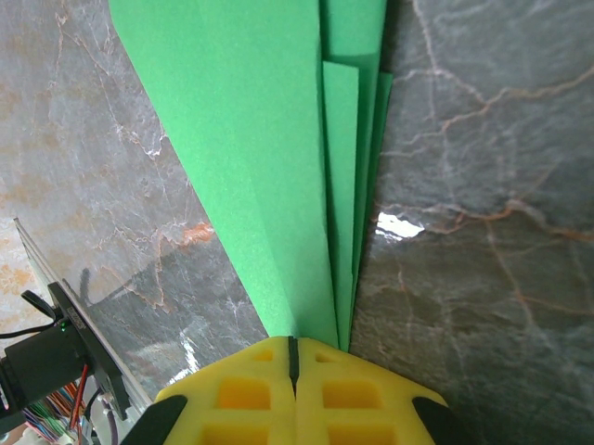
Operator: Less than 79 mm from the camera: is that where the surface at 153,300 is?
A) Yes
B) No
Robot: B) No
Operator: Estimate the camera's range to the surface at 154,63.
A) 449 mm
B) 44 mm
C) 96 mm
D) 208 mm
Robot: C) 96 mm
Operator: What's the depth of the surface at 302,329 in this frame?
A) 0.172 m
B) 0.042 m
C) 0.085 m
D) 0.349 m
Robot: C) 0.085 m
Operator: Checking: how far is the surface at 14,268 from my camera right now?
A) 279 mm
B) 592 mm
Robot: B) 592 mm
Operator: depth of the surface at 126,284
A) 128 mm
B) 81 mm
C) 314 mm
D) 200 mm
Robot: D) 200 mm
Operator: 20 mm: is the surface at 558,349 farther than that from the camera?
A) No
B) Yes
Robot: B) Yes
